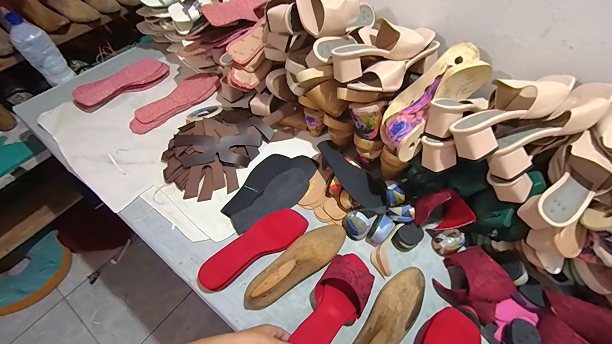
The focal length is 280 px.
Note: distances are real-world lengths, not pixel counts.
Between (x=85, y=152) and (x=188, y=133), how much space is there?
10.17 inches

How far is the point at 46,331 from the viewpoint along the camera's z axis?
3.932 feet

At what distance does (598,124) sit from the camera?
47.9 centimetres

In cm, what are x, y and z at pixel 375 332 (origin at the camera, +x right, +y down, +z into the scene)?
(11.8, 27.1, 47.2)

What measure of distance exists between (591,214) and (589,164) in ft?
0.31

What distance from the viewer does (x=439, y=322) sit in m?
0.49

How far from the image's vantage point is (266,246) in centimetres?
58.6

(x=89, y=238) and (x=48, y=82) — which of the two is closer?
(x=48, y=82)

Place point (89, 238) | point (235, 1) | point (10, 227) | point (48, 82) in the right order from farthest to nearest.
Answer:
point (89, 238) → point (10, 227) → point (48, 82) → point (235, 1)

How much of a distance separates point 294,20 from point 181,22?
41.7 cm

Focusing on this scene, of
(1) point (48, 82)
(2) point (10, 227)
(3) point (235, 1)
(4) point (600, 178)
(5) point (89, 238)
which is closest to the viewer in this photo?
(4) point (600, 178)

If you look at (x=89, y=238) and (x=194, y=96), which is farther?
(x=89, y=238)

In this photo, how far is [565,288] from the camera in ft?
1.89

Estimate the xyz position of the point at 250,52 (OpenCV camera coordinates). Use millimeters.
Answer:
(-142, -307, 721)

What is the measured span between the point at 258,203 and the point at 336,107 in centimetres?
29.1

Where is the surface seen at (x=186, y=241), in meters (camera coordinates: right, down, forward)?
(-0.260, 0.151, 0.611)

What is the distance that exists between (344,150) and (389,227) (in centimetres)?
23.8

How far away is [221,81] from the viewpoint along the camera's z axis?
829mm

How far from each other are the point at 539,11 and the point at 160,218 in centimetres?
85.4

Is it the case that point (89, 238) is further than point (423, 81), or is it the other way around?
point (89, 238)

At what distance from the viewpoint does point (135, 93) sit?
85.1cm

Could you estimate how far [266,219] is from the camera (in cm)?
61.6

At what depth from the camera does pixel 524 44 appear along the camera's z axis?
548 millimetres
